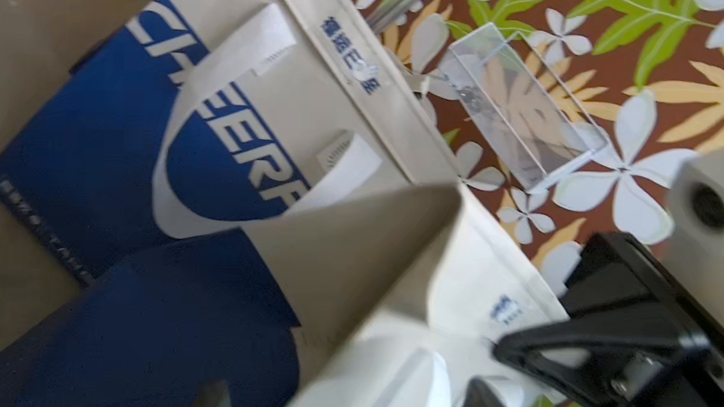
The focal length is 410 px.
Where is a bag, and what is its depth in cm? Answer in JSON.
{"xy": [240, 108], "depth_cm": 26.3}
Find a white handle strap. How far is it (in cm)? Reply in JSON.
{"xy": [260, 42], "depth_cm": 23.3}
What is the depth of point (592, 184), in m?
0.703
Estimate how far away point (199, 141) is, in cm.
26.5
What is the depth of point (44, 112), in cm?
25.8
